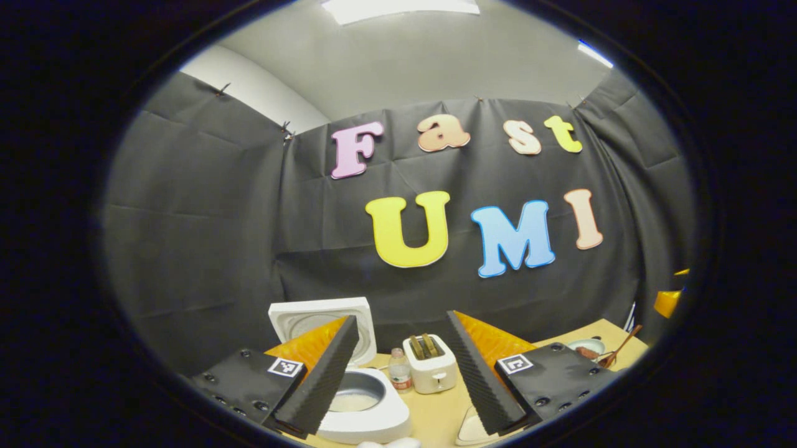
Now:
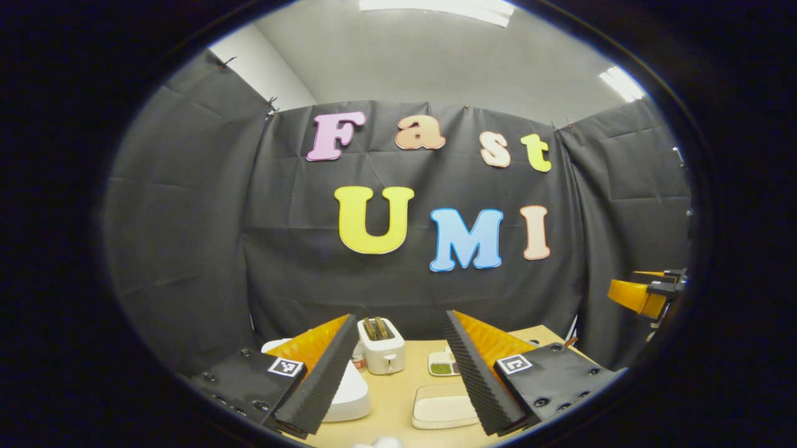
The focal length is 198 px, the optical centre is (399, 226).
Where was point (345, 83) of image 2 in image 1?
[353, 102]
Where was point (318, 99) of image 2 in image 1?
[332, 118]
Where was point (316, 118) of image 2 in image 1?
[334, 135]
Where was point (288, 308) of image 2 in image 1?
hidden
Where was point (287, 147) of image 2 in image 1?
[311, 168]
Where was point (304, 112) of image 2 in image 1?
[321, 132]
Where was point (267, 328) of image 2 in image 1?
hidden
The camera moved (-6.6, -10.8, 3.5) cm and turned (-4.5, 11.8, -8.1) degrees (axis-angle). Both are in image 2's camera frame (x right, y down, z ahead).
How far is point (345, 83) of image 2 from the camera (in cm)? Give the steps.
Match in image 1: (353, 102)
Lens distortion: too large to triangulate
Depth ≈ 181.5 cm
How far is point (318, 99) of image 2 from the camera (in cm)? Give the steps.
Match in image 1: (332, 118)
Lens distortion: too large to triangulate
Depth ≈ 206.9 cm
